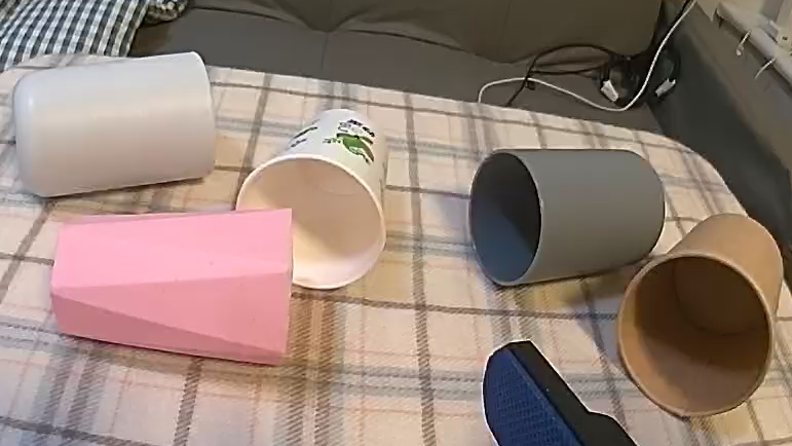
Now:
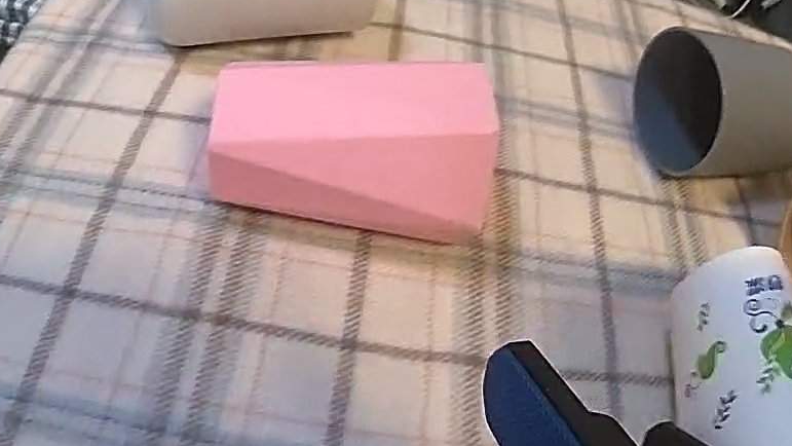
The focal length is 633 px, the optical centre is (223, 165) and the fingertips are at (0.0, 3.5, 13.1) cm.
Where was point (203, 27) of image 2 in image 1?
[65, 181]
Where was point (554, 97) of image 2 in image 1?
[391, 223]
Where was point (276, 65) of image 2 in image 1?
[113, 219]
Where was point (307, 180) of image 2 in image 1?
[137, 318]
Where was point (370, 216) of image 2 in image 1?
[193, 346]
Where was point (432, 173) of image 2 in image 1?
[236, 308]
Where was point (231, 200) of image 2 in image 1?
[78, 334]
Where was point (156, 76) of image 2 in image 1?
[25, 225]
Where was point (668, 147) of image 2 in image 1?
[502, 259]
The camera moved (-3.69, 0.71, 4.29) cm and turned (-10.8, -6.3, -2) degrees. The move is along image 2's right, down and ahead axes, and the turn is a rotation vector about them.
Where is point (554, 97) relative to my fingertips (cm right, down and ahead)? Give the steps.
Same point in image 1: (391, 223)
Lens distortion: too large to triangulate
Estimated depth ≈ 28.8 cm
Right of the camera ≈ 16.7 cm
Down from the camera ≈ -3.5 cm
Offset = (right, down, depth) - fingertips = (16.7, -3.5, 28.8) - (0.0, 3.5, 13.1) = (16.7, -7.0, 15.7) cm
If I closed now, would that point be between the fingertips? no
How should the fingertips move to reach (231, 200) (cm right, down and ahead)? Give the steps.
Same point in image 1: (78, 334)
Lens distortion: too large to triangulate
Estimated depth ≈ 22.6 cm
Right of the camera = (x - centre x) * depth / focal length = (231 - 223) * 22.6 / 633 = 0.3 cm
Down from the camera = (y - centre y) * depth / focal length = (200 - 165) * 22.6 / 633 = 1.2 cm
Offset = (right, down, depth) - fingertips = (0.3, 1.2, 22.6) - (0.0, 3.5, 13.1) = (0.3, -2.3, 9.5) cm
If I closed now, would that point be between the fingertips? no
